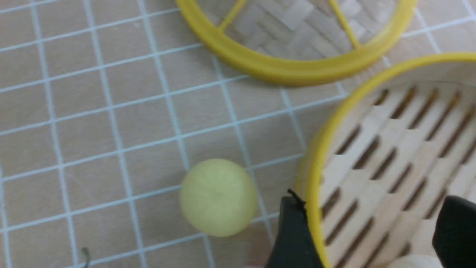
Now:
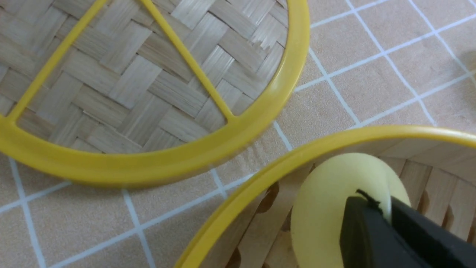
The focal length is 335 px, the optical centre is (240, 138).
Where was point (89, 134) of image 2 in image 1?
[266, 44]
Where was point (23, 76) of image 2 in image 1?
[229, 5]
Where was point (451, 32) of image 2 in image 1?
out of view
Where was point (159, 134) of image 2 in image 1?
[310, 50]
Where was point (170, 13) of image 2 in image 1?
out of view
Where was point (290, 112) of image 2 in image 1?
[395, 51]
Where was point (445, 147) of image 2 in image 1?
out of view
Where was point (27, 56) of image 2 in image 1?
out of view
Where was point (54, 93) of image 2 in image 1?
[248, 17]
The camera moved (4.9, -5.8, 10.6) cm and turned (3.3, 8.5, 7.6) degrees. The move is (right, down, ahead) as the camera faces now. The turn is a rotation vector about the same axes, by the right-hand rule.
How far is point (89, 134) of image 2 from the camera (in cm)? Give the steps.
In image 1: (266, 44)
Lens distortion: small
With the camera's turn undone = (266, 44) rotated by (-3.3, -8.5, -7.6) degrees = (205, 65)
Parallax in x = 205 − 89 = 116 px
Pixels from centre = 205 − 240 = -35 px
Depth = (focal length × move right − pixels from centre × move ahead) ÷ parallax = (335 × 4.9 − (-35) × 10.6) ÷ 116 = (1641.5 − (-371)) ÷ 116 = 2012.5 ÷ 116 = 17.3 cm
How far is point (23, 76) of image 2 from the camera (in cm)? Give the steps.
In image 1: (229, 5)
Lens distortion: small
With the camera's turn undone = (229, 5) rotated by (-3.3, -8.5, -7.6) degrees = (163, 30)
Parallax in x = 163 − 23 = 140 px
Pixels from centre = 163 − 240 = -77 px
Depth = (focal length × move right − pixels from centre × move ahead) ÷ parallax = (335 × 4.9 − (-77) × 10.6) ÷ 140 = (1641.5 − (-816.2)) ÷ 140 = 2457.7 ÷ 140 = 17.6 cm
